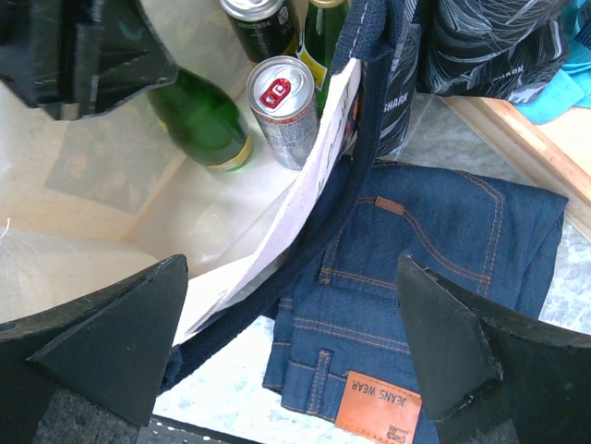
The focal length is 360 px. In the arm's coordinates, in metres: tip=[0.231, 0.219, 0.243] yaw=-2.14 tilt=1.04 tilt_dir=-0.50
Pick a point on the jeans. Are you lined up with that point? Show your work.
Jeans: at (487, 233)
Spot straight below the gripper: (323, 273)
Offset right in the picture ≈ 0.155 m
Offset up in the picture ≈ 0.038 m
Picture right, in the arm's axes = (cos(yaw), sin(yaw)) = (cos(-2.14), sin(-2.14)) = (-0.539, -0.842)
Picture up, in the arm's axes = (-sin(yaw), cos(yaw)) = (0.842, -0.539)
Move = offset right × picture right + offset up × picture up = 0.155 × (-0.539, -0.842) + 0.038 × (0.842, -0.539) = (-0.052, -0.151) m
Goal = tip + move = (0.231, 0.219) + (-0.052, -0.151) = (0.179, 0.068) m
Length of the move = √((-0.052)² + (-0.151)²) = 0.160 m
Lined up (within 0.02 m)? 0.160 ≥ 0.02, so no
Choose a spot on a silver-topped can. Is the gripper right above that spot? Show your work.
Silver-topped can: at (280, 85)
Spot straight below the gripper: (323, 273)
Offset right in the picture ≈ -0.025 m
Offset up in the picture ≈ 0.137 m
Picture right, in the arm's axes = (cos(yaw), sin(yaw)) = (cos(-2.14), sin(-2.14)) = (-0.539, -0.842)
Picture up, in the arm's axes = (-sin(yaw), cos(yaw)) = (0.842, -0.539)
Move = offset right × picture right + offset up × picture up = -0.025 × (-0.539, -0.842) + 0.137 × (0.842, -0.539) = (0.129, -0.053) m
Goal = tip + move = (0.231, 0.219) + (0.129, -0.053) = (0.360, 0.166) m
Length of the move = √(0.129² + (-0.053)²) = 0.139 m
Lined up (within 0.02 m)? 0.139 ≥ 0.02, so no
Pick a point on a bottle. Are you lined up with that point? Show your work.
Bottle: at (201, 119)
Spot straight below the gripper: (323, 273)
Offset right in the picture ≈ -0.097 m
Offset up in the picture ≈ 0.127 m
Picture right, in the arm's axes = (cos(yaw), sin(yaw)) = (cos(-2.14), sin(-2.14)) = (-0.539, -0.842)
Picture up, in the arm's axes = (-sin(yaw), cos(yaw)) = (0.842, -0.539)
Move = offset right × picture right + offset up × picture up = -0.097 × (-0.539, -0.842) + 0.127 × (0.842, -0.539) = (0.159, 0.013) m
Goal = tip + move = (0.231, 0.219) + (0.159, 0.013) = (0.390, 0.232) m
Length of the move = √(0.159² + 0.013²) = 0.160 m
Lined up (within 0.02 m)? 0.160 ≥ 0.02, so no
